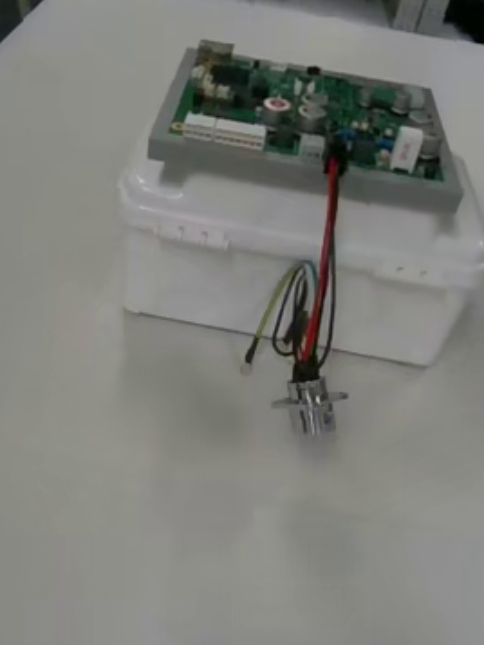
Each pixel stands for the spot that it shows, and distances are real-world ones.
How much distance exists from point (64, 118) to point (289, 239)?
1.307ft

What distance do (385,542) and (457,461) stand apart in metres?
0.088

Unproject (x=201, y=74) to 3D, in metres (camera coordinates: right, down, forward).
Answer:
(-0.029, -0.177, 0.499)

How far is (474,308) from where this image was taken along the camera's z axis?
601 millimetres

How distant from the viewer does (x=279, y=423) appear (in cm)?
47.1

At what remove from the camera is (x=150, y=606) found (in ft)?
1.195

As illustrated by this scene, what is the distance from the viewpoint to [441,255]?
0.456m

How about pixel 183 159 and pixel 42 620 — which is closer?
pixel 42 620

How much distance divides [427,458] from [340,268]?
0.446 ft

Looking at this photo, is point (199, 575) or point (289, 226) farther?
point (289, 226)

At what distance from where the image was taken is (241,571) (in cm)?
38.6

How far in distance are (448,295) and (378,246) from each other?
6.1cm

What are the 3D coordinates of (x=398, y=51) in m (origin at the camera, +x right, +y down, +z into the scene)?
(0.236, -0.410, 1.064)

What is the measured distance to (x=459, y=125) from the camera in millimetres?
892

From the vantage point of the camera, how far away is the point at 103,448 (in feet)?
1.420

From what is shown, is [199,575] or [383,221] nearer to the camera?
[199,575]

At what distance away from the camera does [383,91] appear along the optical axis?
52.3cm

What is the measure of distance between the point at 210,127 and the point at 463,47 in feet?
2.792

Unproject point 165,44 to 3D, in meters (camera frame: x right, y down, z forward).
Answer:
(-0.105, -0.379, 0.948)

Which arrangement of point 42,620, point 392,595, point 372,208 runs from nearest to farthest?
point 42,620, point 392,595, point 372,208

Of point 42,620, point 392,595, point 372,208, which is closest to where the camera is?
point 42,620

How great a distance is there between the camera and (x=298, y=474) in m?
0.442

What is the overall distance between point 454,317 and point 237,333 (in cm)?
15.4
